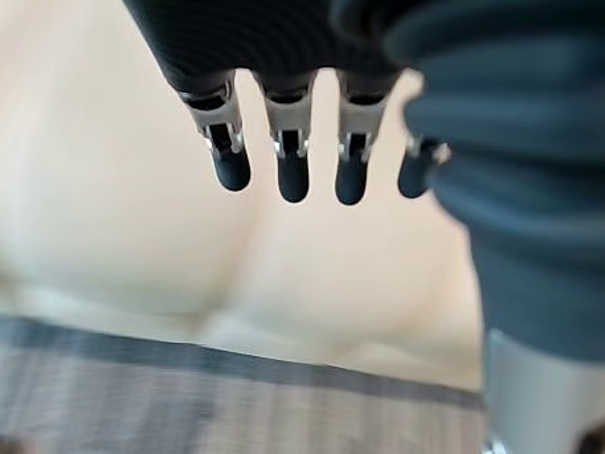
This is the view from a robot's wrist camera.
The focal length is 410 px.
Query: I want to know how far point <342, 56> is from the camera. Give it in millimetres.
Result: 90 millimetres
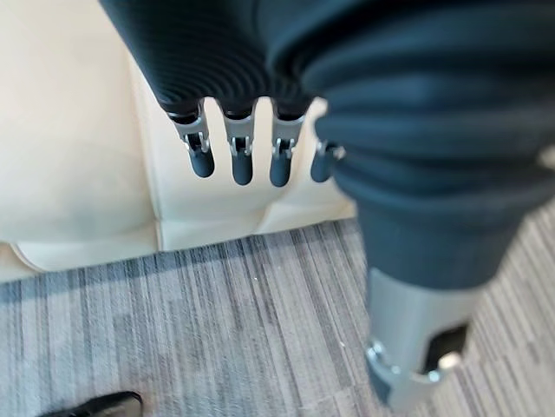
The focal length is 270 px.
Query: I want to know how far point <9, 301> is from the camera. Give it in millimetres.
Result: 583 millimetres
